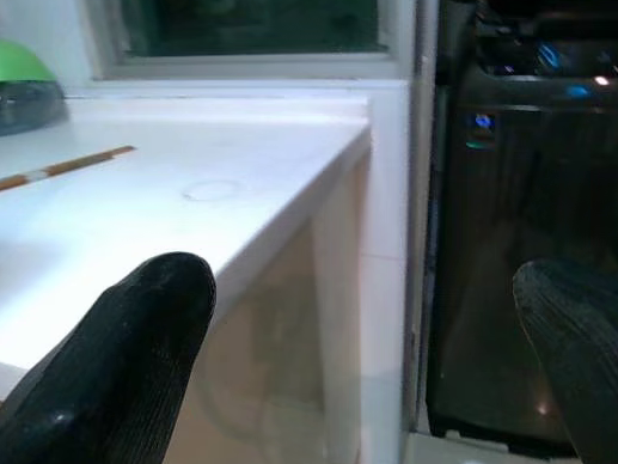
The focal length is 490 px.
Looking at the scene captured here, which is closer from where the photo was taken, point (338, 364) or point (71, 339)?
point (71, 339)

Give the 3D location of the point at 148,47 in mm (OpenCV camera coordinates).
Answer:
(-261, -300, 792)

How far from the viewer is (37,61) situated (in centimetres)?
75.4

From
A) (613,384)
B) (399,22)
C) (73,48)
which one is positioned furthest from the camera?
(73,48)

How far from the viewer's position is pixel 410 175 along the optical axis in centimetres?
70.7

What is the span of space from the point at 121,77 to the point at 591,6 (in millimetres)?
870

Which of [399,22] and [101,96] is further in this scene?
[101,96]

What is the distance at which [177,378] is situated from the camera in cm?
8.3

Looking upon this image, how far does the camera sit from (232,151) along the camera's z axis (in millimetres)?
580

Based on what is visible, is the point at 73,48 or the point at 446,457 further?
the point at 446,457

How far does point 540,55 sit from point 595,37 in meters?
0.105

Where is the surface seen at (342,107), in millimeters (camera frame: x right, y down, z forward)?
(46, -171, 666)

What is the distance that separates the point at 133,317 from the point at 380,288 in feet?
2.344

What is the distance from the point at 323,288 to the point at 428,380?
509 mm

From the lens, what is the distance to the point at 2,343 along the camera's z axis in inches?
10.88

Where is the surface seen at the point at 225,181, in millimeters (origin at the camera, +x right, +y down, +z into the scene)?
(-84, -50, 487)

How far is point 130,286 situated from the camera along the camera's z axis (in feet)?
0.275

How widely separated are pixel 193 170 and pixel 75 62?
0.413 m

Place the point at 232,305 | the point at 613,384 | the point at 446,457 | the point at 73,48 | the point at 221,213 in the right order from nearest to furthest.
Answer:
the point at 613,384
the point at 232,305
the point at 221,213
the point at 73,48
the point at 446,457

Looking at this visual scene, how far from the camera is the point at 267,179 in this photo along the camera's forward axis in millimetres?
484

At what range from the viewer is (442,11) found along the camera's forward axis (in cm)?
72.0

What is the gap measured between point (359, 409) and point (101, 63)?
0.736m

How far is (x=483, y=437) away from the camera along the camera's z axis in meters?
1.007
